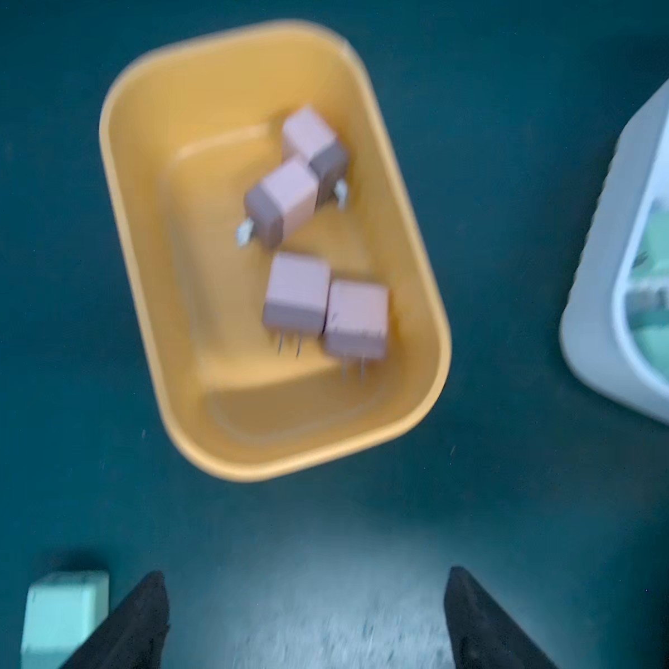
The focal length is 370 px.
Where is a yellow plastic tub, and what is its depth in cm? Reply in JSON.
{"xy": [262, 414], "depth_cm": 26.1}
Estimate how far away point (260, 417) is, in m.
0.261
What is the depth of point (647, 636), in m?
0.252
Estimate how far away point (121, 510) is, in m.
0.253
